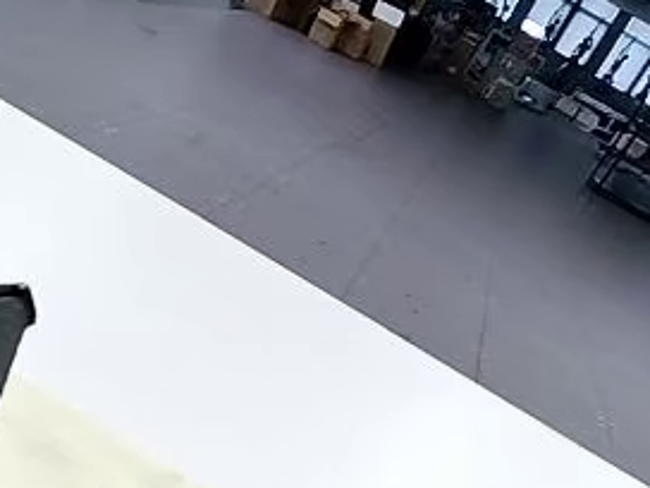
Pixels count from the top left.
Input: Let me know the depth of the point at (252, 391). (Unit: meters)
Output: 0.345 meters
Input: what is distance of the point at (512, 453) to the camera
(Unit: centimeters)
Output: 39.7 centimeters
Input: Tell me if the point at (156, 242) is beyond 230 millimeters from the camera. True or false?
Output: True
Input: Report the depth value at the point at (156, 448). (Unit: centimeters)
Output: 28.5 centimeters
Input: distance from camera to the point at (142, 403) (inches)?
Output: 12.0 inches
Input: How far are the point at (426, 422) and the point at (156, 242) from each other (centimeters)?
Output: 18.2 centimeters
